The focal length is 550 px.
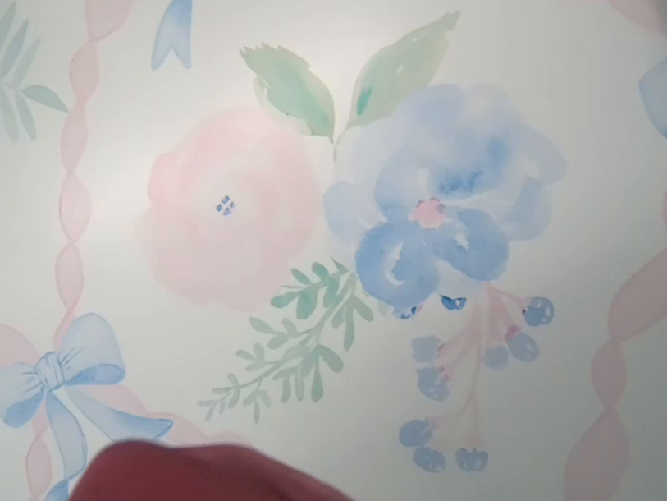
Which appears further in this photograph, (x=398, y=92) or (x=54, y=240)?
(x=54, y=240)

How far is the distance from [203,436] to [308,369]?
10.7 centimetres

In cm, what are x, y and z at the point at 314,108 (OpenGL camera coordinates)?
(-1.8, 9.6, -40.4)

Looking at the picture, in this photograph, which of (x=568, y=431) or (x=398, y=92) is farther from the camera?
(x=568, y=431)

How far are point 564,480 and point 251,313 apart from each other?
0.255 meters

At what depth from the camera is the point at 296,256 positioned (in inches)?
16.63

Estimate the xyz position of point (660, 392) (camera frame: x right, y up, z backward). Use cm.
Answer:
(21.6, -9.1, -42.2)

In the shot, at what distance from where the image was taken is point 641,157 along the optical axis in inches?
15.68

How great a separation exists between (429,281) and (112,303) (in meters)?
0.253

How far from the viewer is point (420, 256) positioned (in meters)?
0.417

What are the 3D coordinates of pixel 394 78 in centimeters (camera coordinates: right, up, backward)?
(3.7, 11.2, -39.8)

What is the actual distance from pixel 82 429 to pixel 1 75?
0.957 ft

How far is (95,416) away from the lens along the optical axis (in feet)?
1.485

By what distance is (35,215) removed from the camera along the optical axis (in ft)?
1.409

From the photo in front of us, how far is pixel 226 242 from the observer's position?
424 mm

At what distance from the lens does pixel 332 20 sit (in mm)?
394

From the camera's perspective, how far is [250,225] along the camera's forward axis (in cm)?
42.1

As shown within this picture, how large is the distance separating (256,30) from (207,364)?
0.246 m

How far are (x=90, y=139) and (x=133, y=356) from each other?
172mm

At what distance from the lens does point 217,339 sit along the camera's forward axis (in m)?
0.436

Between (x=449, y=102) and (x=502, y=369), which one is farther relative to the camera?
(x=502, y=369)
